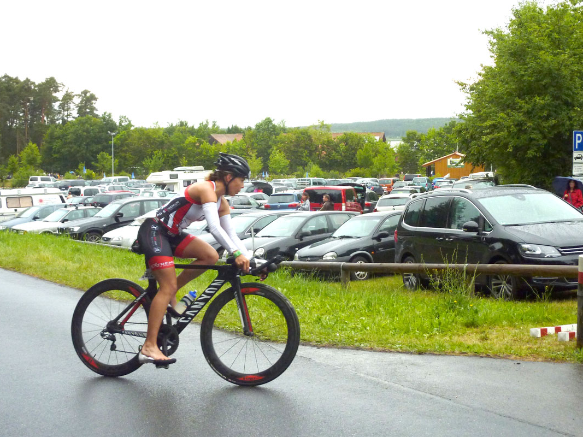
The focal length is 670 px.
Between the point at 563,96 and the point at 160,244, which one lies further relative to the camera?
the point at 563,96

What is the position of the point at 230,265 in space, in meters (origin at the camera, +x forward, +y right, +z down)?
(5.26, -0.47, 0.36)

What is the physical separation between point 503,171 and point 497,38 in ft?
23.9

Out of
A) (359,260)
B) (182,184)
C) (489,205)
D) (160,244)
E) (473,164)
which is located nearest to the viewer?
(160,244)

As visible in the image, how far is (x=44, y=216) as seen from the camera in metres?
26.5

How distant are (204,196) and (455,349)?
2.96 metres

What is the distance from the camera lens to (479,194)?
10.7 m

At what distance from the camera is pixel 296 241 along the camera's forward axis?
595 inches

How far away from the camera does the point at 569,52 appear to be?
82.7 ft

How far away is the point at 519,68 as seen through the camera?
83.8 feet

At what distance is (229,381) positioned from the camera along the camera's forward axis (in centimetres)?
528

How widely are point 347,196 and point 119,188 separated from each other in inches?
1134

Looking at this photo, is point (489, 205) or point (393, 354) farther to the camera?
point (489, 205)

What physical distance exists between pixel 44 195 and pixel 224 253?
711 inches

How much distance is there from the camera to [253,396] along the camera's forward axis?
5.08m

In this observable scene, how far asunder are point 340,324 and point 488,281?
310 centimetres

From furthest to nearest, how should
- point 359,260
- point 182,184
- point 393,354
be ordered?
point 182,184, point 359,260, point 393,354

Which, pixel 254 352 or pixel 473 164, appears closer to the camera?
pixel 254 352

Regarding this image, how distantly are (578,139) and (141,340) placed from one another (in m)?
13.4

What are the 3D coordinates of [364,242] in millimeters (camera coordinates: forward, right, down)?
(13735, 1494, 496)

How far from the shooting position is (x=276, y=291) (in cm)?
515

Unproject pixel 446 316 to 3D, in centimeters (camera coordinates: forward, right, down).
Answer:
(760, 175, 111)

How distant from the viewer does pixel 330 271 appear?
1095 centimetres
